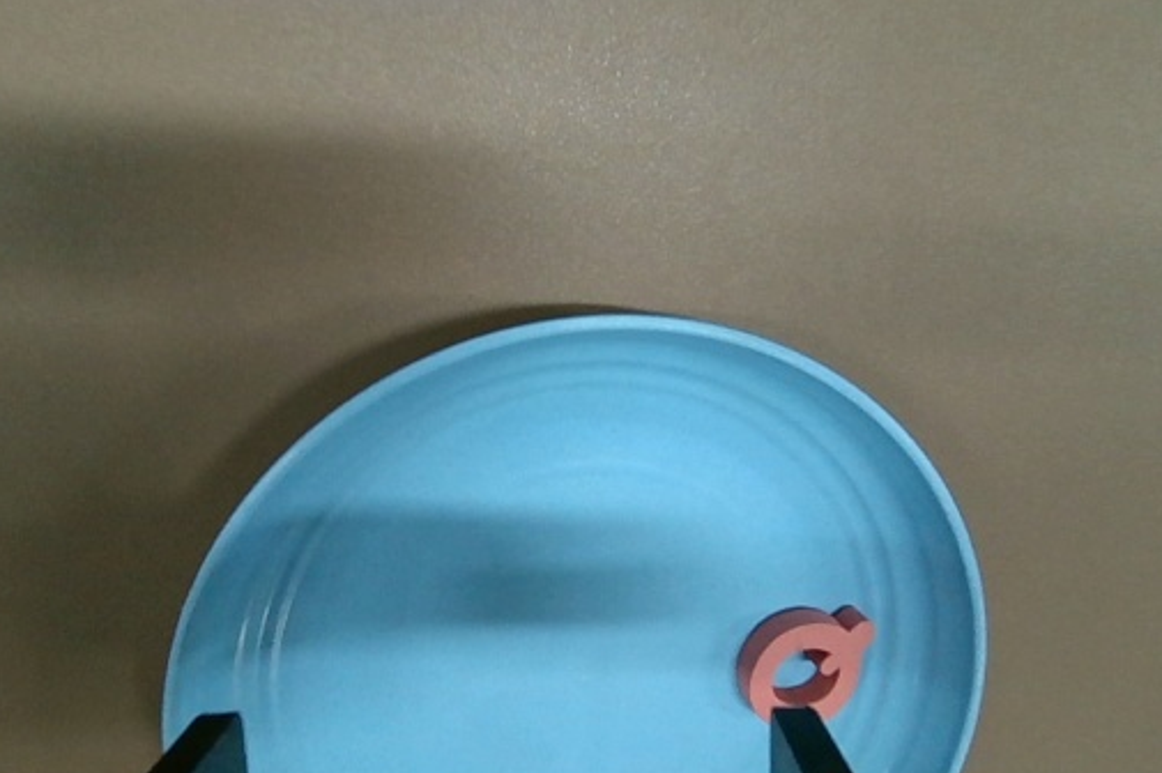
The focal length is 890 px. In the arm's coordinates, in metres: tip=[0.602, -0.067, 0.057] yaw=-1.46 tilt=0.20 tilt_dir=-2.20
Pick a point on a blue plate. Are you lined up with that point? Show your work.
Blue plate: pixel (475, 613)
Spot straight below the gripper: (486, 582)
Error right in the picture ≈ -0.003 m
Error up in the picture ≈ -0.009 m
Picture right, in the arm's axes = (cos(yaw), sin(yaw)) = (cos(-1.46), sin(-1.46)) = (0.111, -0.994)
Picture up, in the arm's axes = (-sin(yaw), cos(yaw)) = (0.994, 0.111)
Move = error right × picture right + error up × picture up = -0.003 × (0.111, -0.994) + (-0.009) × (0.994, 0.111) = (-0.009, 0.002) m
Goal = tip + move = (0.602, -0.067) + (-0.009, 0.002) = (0.593, -0.065) m
Distance to move = √((-0.009)² + 0.002²) = 0.009 m
Lined up (within 0.02 m)? 0.009 < 0.02, so yes
